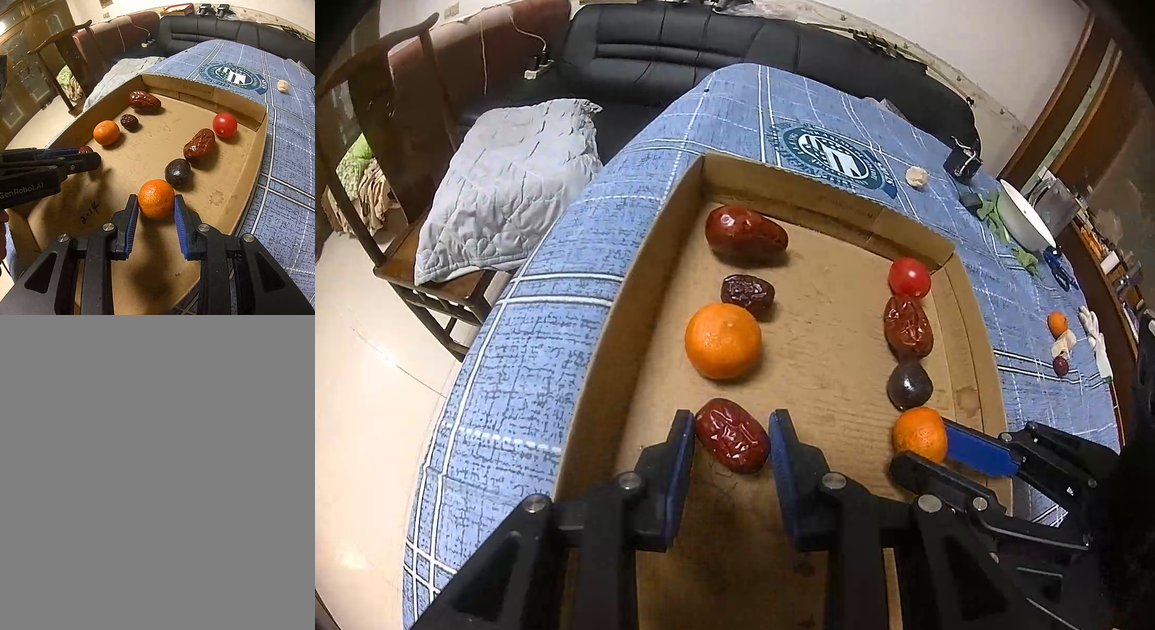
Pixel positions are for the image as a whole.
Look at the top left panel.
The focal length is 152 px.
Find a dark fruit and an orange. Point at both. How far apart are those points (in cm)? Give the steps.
Dark fruit: pixel (177, 172), depth ~ 12.8 cm
Orange: pixel (156, 199), depth ~ 10.8 cm
Gap in the image plane ~ 2.6 cm
Depth gap = 12.8 - 10.8 = 2.0 cm
Straight-line distance = sqrt(gap in the image plane**2 + depth gap**2) = sqrt(2.6**2 + 2.0**2) = 3.3 cm
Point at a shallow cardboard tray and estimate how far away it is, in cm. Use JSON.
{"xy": [248, 172], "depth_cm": 11.5}
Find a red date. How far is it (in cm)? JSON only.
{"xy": [199, 144], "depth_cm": 13.3}
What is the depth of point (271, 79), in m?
0.226
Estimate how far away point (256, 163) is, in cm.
10.6
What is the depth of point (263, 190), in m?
0.121
